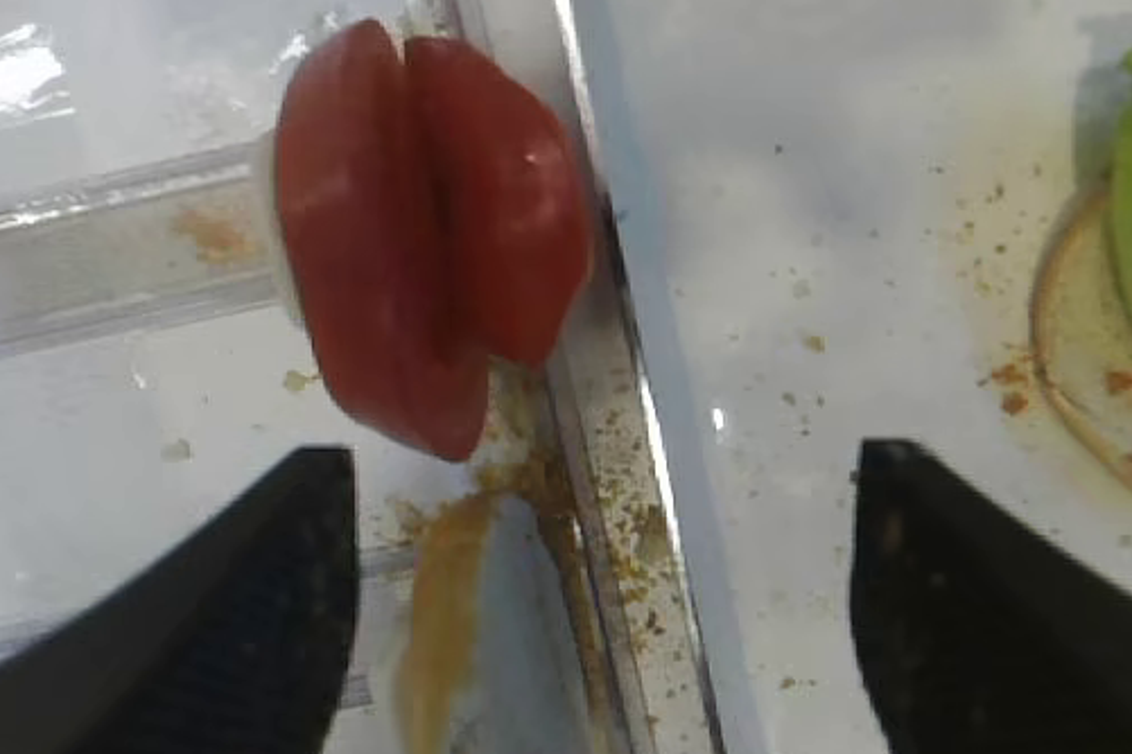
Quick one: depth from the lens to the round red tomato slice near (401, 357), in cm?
18.4
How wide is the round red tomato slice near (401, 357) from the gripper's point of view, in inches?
1.1
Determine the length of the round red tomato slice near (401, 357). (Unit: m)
0.073
